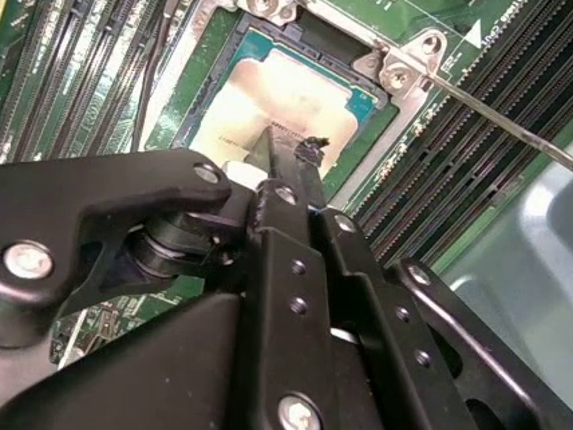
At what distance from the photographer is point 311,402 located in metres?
0.067

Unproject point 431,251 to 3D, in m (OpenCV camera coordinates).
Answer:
(0.054, 0.013, 0.202)

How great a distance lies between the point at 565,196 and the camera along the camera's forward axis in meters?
0.184

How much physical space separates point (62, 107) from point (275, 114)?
2.59 inches

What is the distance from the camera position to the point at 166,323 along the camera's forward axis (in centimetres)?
7.5

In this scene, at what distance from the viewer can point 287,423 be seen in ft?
0.203

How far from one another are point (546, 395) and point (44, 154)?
0.495 feet

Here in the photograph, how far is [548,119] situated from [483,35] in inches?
1.46

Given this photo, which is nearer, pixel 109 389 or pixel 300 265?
pixel 109 389

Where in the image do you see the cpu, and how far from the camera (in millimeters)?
(281, 101), 156 millimeters

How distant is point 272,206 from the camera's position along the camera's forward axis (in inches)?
4.49

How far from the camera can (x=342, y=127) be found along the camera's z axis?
6.38 inches

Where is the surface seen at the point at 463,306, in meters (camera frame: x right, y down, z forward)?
(0.039, 0.020, 0.121)

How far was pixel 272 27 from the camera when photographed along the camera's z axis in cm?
14.8

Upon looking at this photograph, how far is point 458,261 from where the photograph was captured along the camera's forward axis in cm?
20.7

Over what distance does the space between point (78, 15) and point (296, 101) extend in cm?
6.7

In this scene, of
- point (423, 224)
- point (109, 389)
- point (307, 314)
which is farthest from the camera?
point (423, 224)

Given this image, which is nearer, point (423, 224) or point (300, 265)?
point (300, 265)

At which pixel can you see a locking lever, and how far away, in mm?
(517, 131), 122 mm
